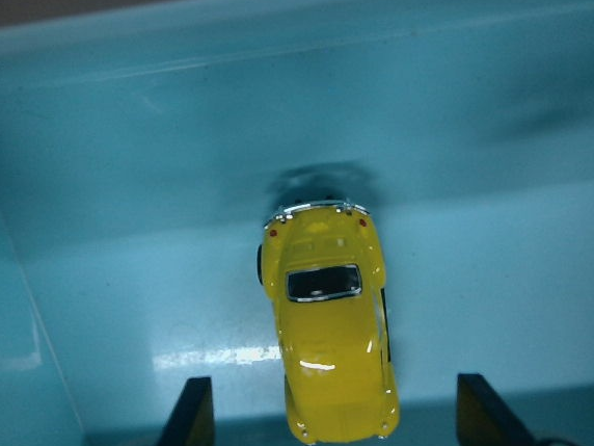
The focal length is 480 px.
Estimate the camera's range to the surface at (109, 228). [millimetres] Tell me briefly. The surface at (109, 228) lies at roughly 196 millimetres from the camera.
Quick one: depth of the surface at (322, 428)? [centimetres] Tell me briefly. In this image, the depth of the surface at (322, 428) is roughly 19.1 centimetres.
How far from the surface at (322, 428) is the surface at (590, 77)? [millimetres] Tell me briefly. The distance separating the surface at (590, 77) and the surface at (322, 428) is roughly 163 millimetres.
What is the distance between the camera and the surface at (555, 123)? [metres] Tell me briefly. Relative to the camera, the surface at (555, 123) sits at a depth of 0.171 metres.
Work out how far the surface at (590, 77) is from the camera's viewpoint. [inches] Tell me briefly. The camera is separated from the surface at (590, 77) by 6.5 inches.
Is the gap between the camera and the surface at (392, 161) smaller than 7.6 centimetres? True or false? false
